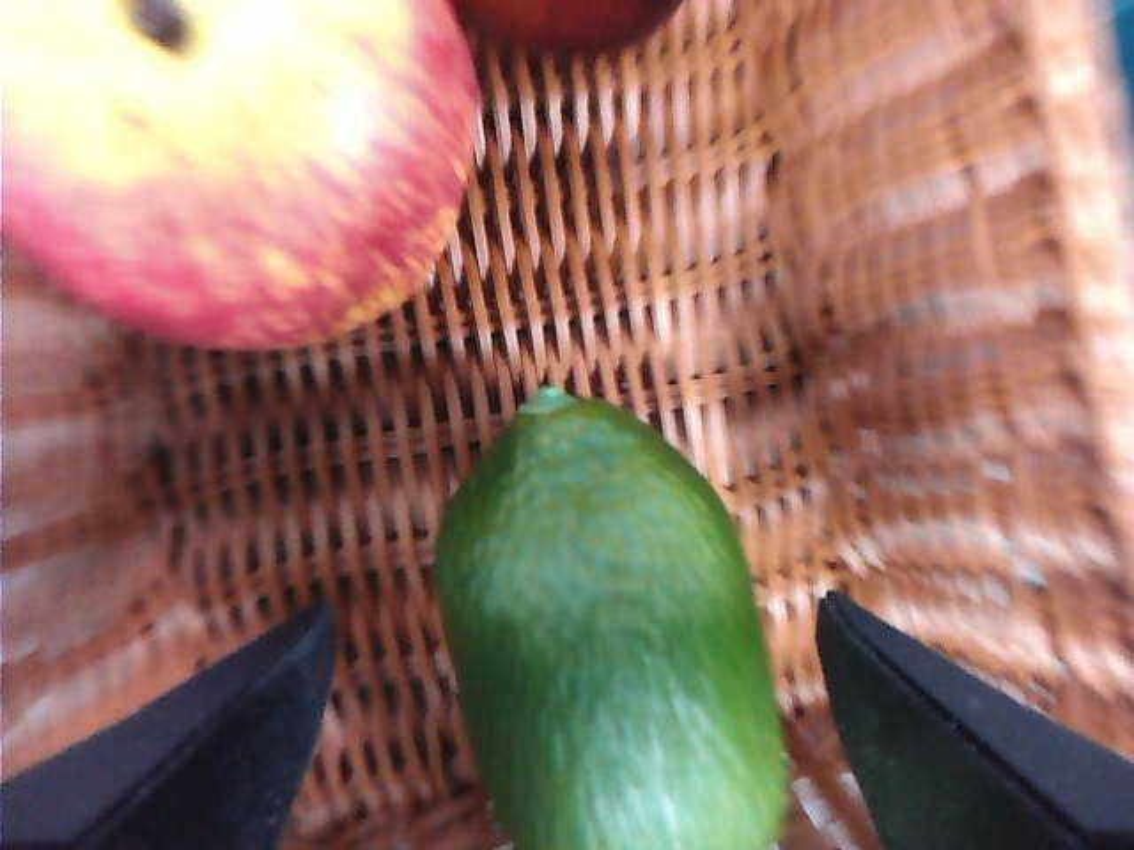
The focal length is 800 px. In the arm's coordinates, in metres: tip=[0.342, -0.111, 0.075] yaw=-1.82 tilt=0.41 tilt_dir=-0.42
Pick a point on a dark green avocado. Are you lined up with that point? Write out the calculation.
Dark green avocado: at (612, 638)
Going straight down, the gripper lands at: (586, 619)
Gap right in the image ~ 0.003 m
Gap up in the image ~ 0.000 m
Image right, in the arm's axes = (cos(yaw), sin(yaw)) = (cos(-1.82), sin(-1.82)) = (-0.247, -0.969)
Image up, in the arm's axes = (-sin(yaw), cos(yaw)) = (0.969, -0.247)
Move = gap right * image right + gap up * image up = 0.003 * (-0.247, -0.969) + 0.000 * (0.969, -0.247) = (-0.001, -0.003) m
Goal = tip + move = (0.342, -0.111) + (-0.001, -0.003) = (0.341, -0.114) m
Length of the move = sqrt((-0.001)**2 + (-0.003)**2) = 0.003 m
Lined up (within 0.02 m)? 0.003 < 0.02, so yes
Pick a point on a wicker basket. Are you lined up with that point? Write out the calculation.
Wicker basket: at (745, 301)
Going straight down, the gripper lands at: (586, 619)
Gap right in the image ~ 0.037 m
Gap up in the image ~ 0.058 m
Image right, in the arm's axes = (cos(yaw), sin(yaw)) = (cos(-1.82), sin(-1.82)) = (-0.247, -0.969)
Image up, in the arm's axes = (-sin(yaw), cos(yaw)) = (0.969, -0.247)
Move = gap right * image right + gap up * image up = 0.037 * (-0.247, -0.969) + 0.058 * (0.969, -0.247) = (0.047, -0.050) m
Goal = tip + move = (0.342, -0.111) + (0.047, -0.050) = (0.389, -0.161) m
Length of the move = sqrt(0.047**2 + (-0.050)**2) = 0.069 m
Lined up (within 0.02 m)? 0.069 >= 0.02, so no
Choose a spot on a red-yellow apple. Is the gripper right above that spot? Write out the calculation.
Red-yellow apple: at (231, 160)
Going straight down, the gripper lands at: (586, 619)
Gap right in the image ~ -0.044 m
Gap up in the image ~ 0.061 m
Image right, in the arm's axes = (cos(yaw), sin(yaw)) = (cos(-1.82), sin(-1.82)) = (-0.247, -0.969)
Image up, in the arm's axes = (-sin(yaw), cos(yaw)) = (0.969, -0.247)
Move = gap right * image right + gap up * image up = -0.044 * (-0.247, -0.969) + 0.061 * (0.969, -0.247) = (0.070, 0.028) m
Goal = tip + move = (0.342, -0.111) + (0.070, 0.028) = (0.412, -0.083) m
Length of the move = sqrt(0.070**2 + 0.028**2) = 0.075 m
Lined up (within 0.02 m)? 0.075 >= 0.02, so no
